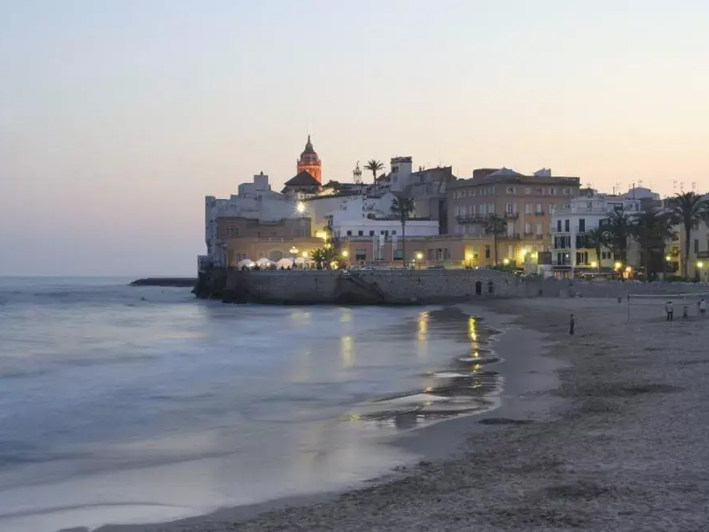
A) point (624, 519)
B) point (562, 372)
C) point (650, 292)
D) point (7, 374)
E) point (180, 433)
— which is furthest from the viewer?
point (650, 292)

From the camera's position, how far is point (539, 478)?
44.8ft

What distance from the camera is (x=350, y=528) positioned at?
11.8 metres

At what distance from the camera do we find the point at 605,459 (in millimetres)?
14572

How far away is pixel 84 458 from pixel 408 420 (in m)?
7.90

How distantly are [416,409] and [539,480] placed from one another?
10178 mm

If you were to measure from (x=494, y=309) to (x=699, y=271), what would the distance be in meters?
19.3

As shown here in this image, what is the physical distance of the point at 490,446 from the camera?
16.9m

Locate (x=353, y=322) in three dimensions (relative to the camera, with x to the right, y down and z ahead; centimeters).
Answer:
(-9, 429, 6575)

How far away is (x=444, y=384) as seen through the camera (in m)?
29.1

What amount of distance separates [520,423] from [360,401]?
763 centimetres

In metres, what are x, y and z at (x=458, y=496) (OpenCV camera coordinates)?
(1.57, 3.49, 13.05)

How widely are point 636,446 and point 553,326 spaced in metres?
36.0

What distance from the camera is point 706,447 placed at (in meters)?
14.7

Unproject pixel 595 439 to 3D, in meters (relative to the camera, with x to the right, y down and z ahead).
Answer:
(4.58, 3.30, 16.37)

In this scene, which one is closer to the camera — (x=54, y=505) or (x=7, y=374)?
(x=54, y=505)

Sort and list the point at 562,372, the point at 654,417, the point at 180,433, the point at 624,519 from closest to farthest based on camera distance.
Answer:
1. the point at 624,519
2. the point at 654,417
3. the point at 180,433
4. the point at 562,372

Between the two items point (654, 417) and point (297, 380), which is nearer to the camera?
point (654, 417)

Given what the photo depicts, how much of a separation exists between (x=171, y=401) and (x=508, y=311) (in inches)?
1757

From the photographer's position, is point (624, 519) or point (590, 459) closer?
point (624, 519)

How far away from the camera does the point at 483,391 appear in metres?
26.5

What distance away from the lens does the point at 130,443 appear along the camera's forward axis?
2074cm

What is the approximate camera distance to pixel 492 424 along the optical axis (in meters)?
19.9
